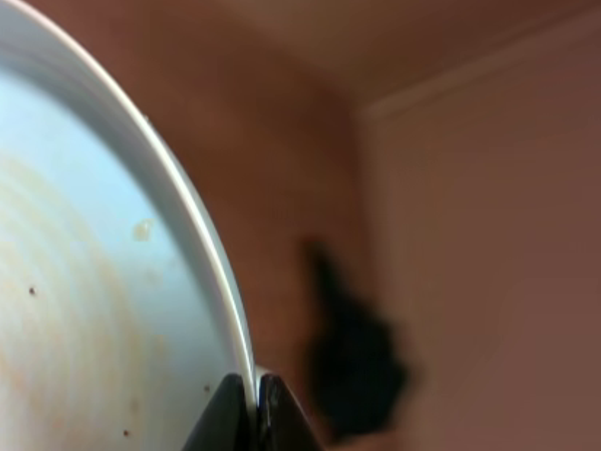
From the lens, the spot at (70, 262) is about 118 millimeters away.
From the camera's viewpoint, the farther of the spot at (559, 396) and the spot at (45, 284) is the spot at (559, 396).
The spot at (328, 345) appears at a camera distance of 543 millimeters.
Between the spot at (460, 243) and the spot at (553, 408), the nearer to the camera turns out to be the spot at (553, 408).
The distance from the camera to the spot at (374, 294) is 701 millimeters.
